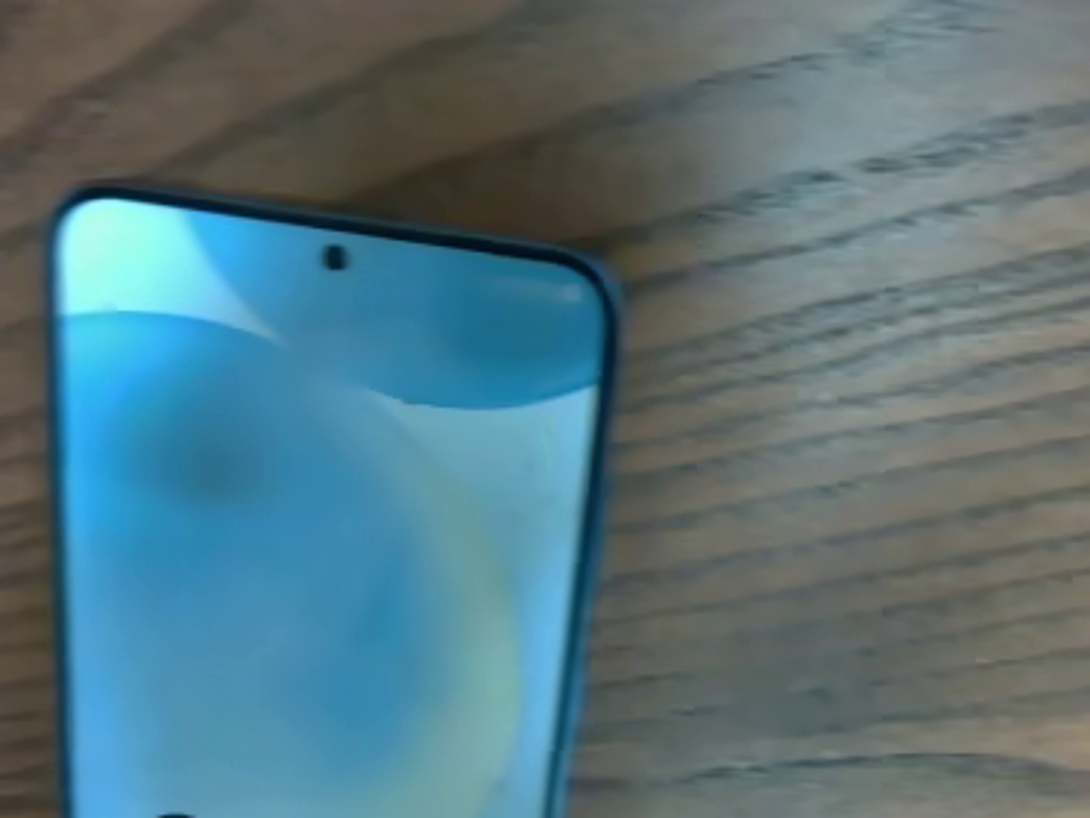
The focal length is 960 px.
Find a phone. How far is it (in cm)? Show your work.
Position in the image: (332, 370)
Edges: (60, 621), (584, 621)
Apparent size = 584 − 60 = 524 px
True size ≈ 7.5 cm
Depth = focal length × true size / apparent size = 960 × 7.5 / 524 = 13.7 cm
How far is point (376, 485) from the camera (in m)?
0.131
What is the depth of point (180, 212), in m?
0.121
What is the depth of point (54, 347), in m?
0.125
